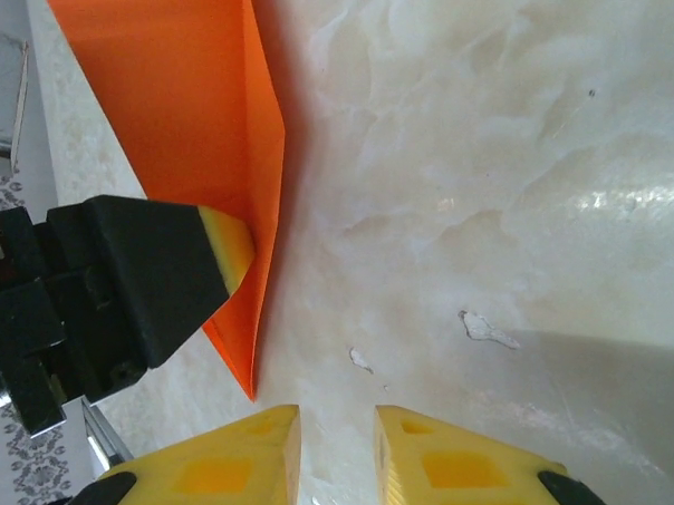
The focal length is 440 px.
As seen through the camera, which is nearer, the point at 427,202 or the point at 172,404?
the point at 427,202

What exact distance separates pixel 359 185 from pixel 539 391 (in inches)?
3.07

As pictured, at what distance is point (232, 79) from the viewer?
0.18 m

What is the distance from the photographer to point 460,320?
0.12m

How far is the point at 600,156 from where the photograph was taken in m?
0.09

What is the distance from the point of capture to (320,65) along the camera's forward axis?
0.487 ft

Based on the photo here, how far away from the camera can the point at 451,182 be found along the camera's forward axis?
0.377ft

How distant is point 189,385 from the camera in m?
0.29

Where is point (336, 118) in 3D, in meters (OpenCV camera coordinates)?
(0.000, -0.044, 0.146)

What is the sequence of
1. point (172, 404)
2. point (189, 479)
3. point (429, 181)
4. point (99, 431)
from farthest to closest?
point (99, 431)
point (172, 404)
point (429, 181)
point (189, 479)

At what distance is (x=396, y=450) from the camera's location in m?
0.07

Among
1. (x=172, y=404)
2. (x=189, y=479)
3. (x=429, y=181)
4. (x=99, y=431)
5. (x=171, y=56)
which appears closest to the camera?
(x=189, y=479)

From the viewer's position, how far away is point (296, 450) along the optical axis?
0.09 metres

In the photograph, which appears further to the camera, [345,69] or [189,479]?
[345,69]

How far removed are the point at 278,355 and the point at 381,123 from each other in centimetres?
11.3

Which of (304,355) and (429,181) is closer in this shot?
(429,181)

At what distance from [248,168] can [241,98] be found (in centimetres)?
2.8

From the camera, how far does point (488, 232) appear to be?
4.27 inches

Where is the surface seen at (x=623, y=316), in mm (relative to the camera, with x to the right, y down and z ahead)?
(58, 13, 88)

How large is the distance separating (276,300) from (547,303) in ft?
0.39

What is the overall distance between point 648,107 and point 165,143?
0.16 meters

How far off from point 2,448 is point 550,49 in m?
0.84

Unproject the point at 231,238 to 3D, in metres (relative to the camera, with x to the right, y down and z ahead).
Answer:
(-0.040, -0.005, 0.168)
